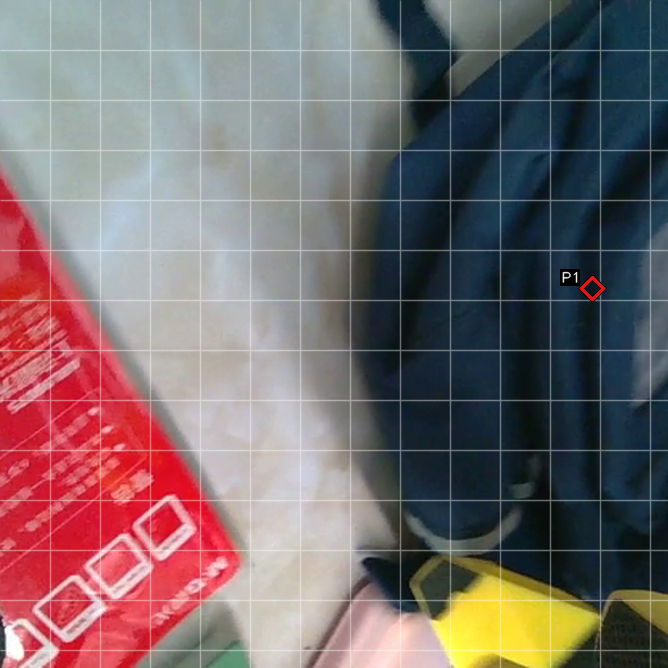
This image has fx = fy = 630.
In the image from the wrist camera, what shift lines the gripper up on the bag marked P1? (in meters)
0.087 metres right, 0.017 metres up
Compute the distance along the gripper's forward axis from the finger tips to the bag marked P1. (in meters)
0.112 metres
